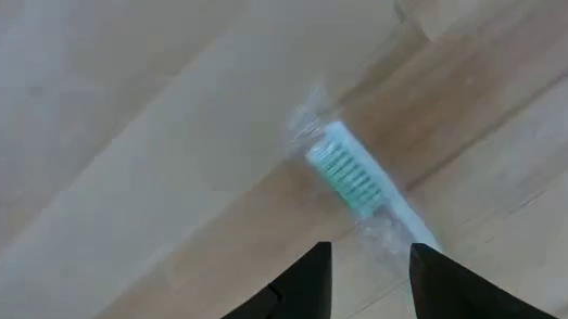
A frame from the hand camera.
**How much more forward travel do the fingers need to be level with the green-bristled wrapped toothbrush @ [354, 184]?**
0.8 inches in the pointing direction.

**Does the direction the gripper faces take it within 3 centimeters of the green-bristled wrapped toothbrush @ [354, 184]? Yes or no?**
Yes.

